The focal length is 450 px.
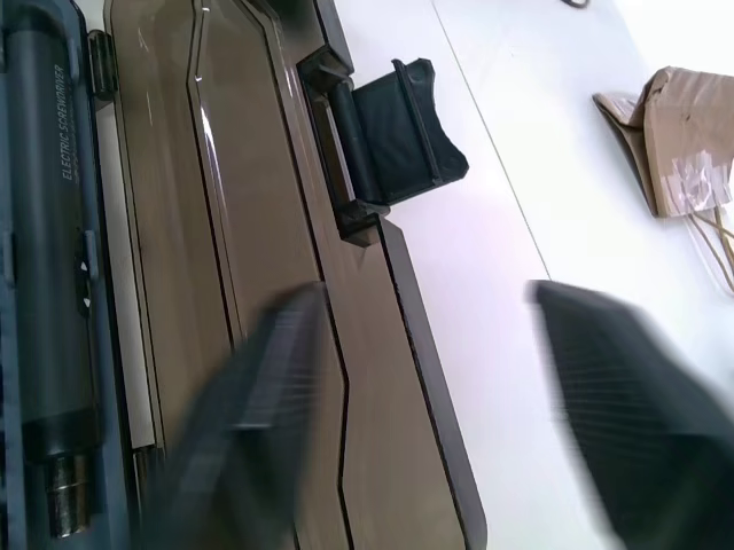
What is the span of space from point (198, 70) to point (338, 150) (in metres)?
0.060

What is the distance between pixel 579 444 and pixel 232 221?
0.103 meters

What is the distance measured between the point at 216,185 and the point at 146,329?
0.055 m

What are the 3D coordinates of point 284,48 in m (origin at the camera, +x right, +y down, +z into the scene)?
(-0.022, -0.064, 0.128)

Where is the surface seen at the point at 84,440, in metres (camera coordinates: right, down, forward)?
(-0.077, 0.046, 0.125)

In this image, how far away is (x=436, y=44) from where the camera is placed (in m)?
0.340

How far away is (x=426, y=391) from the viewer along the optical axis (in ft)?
0.337

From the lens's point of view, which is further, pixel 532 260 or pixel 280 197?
pixel 532 260

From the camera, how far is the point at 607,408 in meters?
0.071

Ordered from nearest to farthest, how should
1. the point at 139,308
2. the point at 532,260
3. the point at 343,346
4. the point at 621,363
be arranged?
1. the point at 621,363
2. the point at 343,346
3. the point at 139,308
4. the point at 532,260

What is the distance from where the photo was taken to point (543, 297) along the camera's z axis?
9.9 centimetres

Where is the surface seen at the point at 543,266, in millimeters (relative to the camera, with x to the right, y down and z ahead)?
(123, -6, 308)

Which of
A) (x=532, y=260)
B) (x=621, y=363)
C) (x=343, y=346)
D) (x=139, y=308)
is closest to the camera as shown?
(x=621, y=363)

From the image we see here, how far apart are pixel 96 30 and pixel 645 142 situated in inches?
17.59

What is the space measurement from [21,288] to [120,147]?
6.3cm

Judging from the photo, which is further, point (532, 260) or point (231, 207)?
point (532, 260)

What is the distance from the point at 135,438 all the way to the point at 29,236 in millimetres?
69

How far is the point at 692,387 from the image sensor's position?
0.212 feet

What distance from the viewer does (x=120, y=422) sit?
0.138m

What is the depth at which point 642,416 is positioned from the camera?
0.065 m

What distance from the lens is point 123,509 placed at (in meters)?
0.128

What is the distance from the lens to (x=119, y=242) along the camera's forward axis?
6.14 inches
